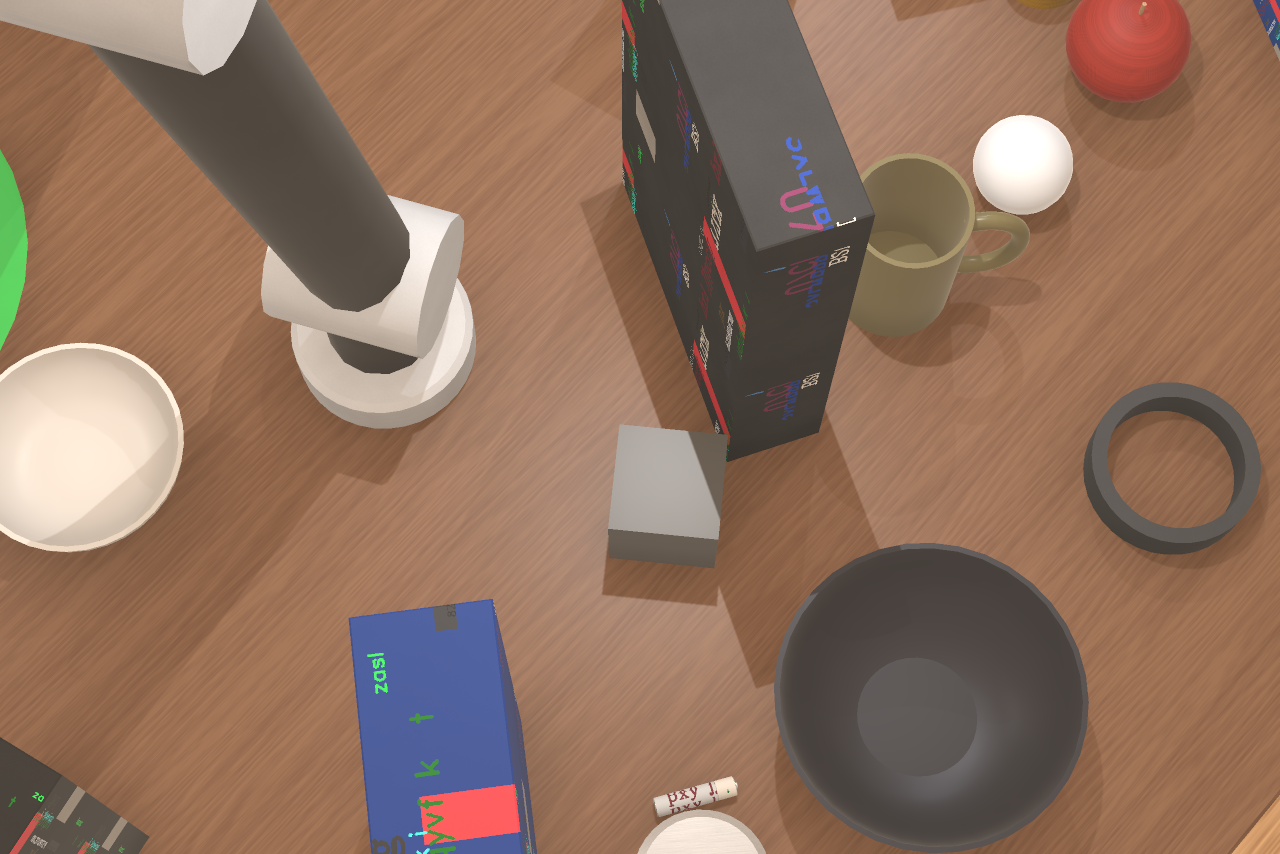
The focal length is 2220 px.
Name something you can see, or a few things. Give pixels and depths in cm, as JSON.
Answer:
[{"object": "bowl", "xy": [931, 697], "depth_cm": 119.6}]

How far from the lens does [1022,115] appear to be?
1262 mm

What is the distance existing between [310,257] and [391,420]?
0.790 feet

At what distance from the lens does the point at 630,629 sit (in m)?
1.211

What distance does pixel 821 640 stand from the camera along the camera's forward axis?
1183mm

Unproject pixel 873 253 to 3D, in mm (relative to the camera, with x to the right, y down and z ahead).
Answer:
(124, -92, 1173)

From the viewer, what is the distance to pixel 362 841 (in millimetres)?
1174

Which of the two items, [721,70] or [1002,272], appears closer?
[721,70]

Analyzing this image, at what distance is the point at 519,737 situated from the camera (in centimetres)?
110.3

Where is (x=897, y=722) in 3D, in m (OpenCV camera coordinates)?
(0.138, 0.159, 1.191)

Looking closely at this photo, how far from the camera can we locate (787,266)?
0.987m

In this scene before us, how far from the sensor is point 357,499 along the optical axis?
123.4cm

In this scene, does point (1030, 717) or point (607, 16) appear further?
point (607, 16)

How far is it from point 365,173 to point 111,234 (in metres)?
0.354

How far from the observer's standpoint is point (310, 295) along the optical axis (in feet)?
3.680

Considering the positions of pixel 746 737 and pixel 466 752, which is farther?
pixel 746 737

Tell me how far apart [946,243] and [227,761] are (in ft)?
1.606

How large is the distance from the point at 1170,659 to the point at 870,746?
0.173 meters
